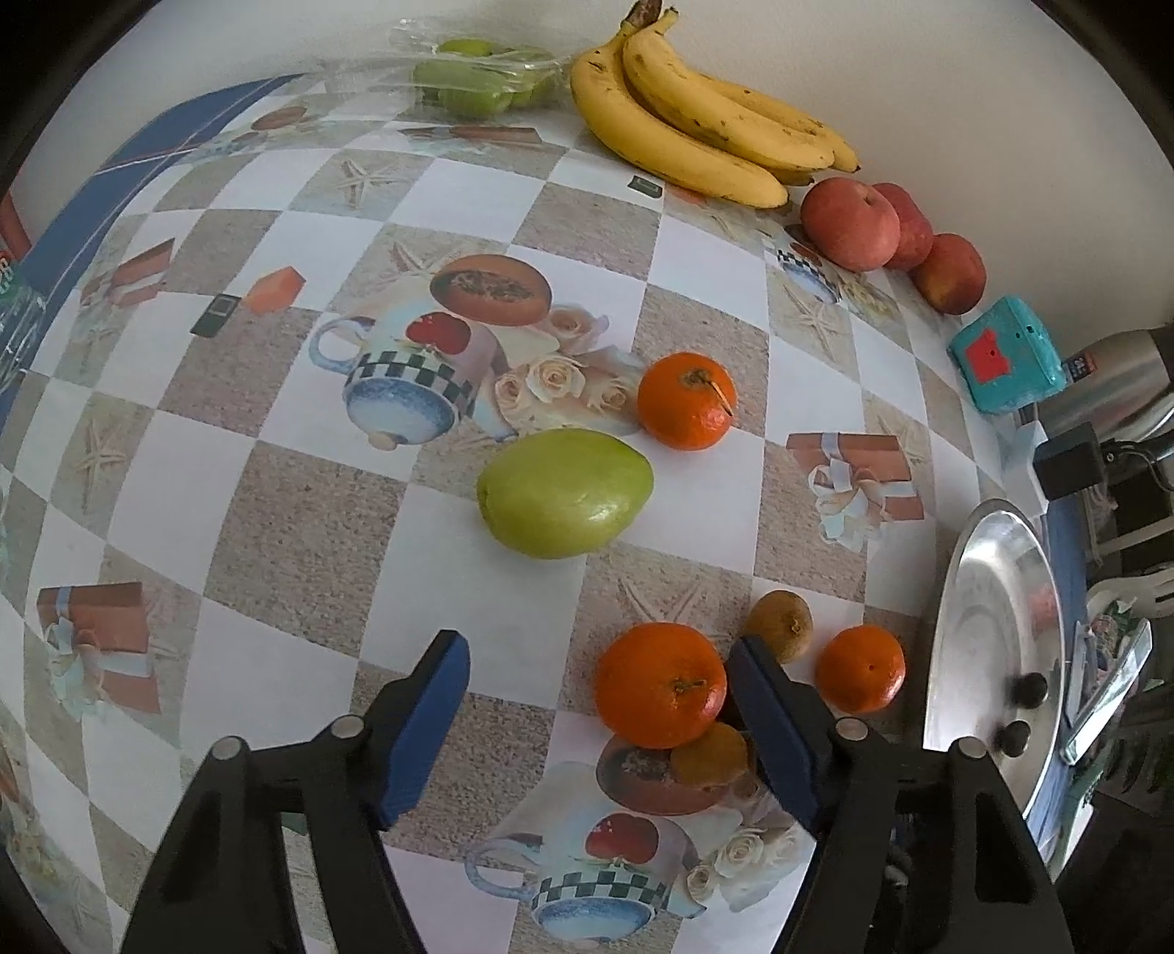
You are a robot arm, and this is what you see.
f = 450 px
Operator: Making a two-panel strip of the green fruit near (556, 494) and the small brown fruit near (780, 617) arranged as they are in the photo, which panel goes on the right, the small brown fruit near (780, 617) or the green fruit near (556, 494)?
Robot: the small brown fruit
Operator: In a coordinate system for this image where y increases upward, would the orange near (662, 677) get a higher y value than the green fruit near (556, 494)?
Robot: no
Operator: If this photo were flipped top-to-bottom, which side of the small brown fruit near (780, 617) would the green fruit near (556, 494) be on: left or right?
Robot: left
